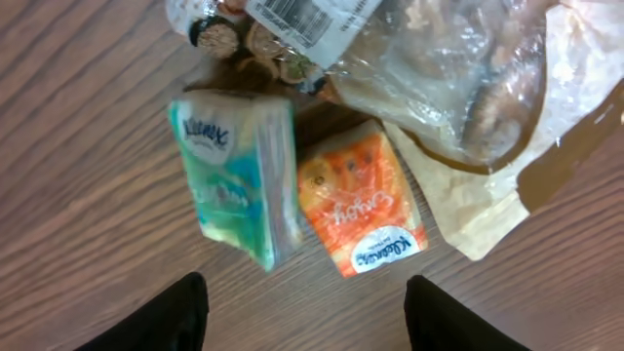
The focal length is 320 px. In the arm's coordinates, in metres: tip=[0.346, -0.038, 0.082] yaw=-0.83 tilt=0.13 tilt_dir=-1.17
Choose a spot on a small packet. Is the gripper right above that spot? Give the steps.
Small packet: pixel (356, 198)
Going straight down, the gripper lands at: (295, 200)
Offset right in the image ≈ 0.031 m
Offset up in the image ≈ -0.007 m
Image right, in the arm's axes = (cos(yaw), sin(yaw)) = (cos(-0.83), sin(-0.83)) = (0.675, -0.738)
Image up, in the arm's axes = (-sin(yaw), cos(yaw)) = (0.738, 0.675)
Move = offset right × image right + offset up × image up = 0.031 × (0.675, -0.738) + (-0.007) × (0.738, 0.675) = (0.016, -0.028) m
Target = tip + move = (0.346, -0.038) + (0.016, -0.028) = (0.362, -0.066) m
Length of the move = √(0.016² + (-0.028)²) = 0.032 m
Lined up (within 0.02 m)? 0.032 ≥ 0.02, so no
